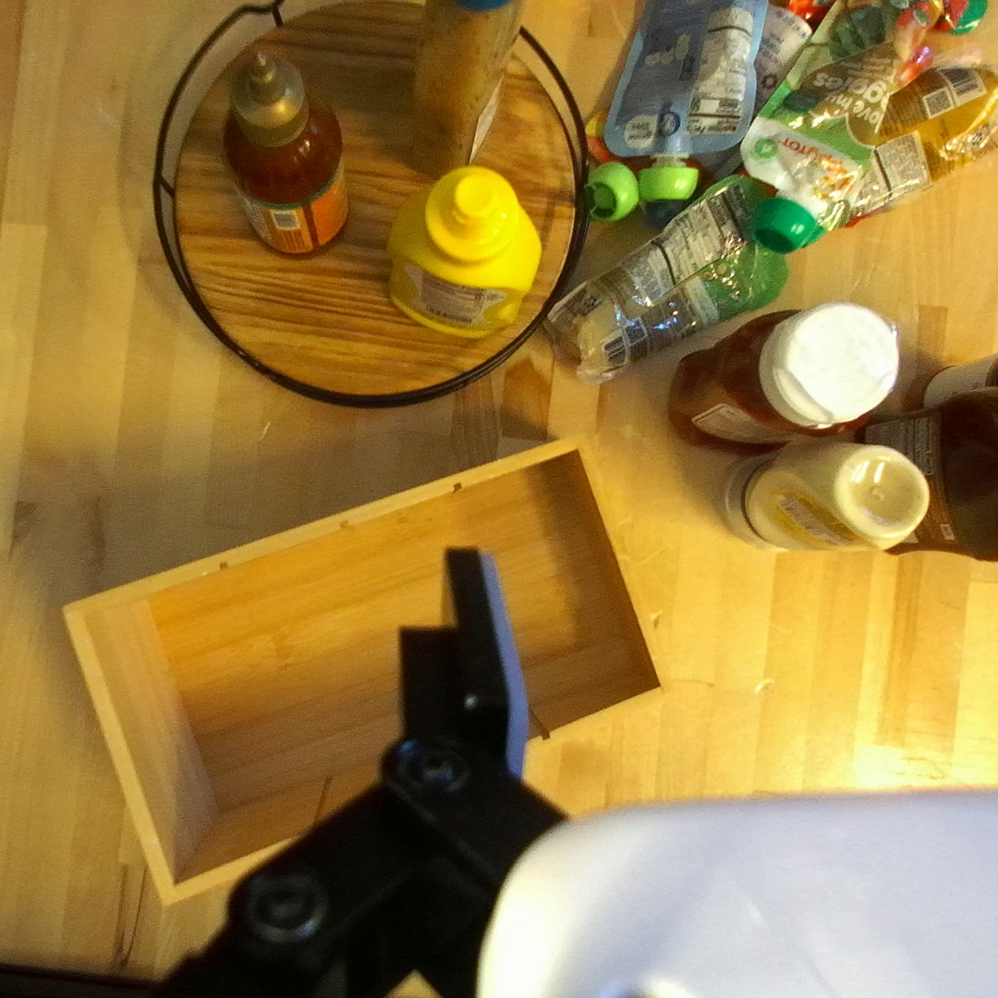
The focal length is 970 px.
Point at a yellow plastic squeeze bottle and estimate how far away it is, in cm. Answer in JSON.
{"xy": [464, 244], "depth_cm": 41.2}
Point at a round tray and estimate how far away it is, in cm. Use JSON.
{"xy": [298, 310], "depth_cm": 55.2}
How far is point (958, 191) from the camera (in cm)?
56.9
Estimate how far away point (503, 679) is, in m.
0.114
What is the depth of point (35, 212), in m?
0.581
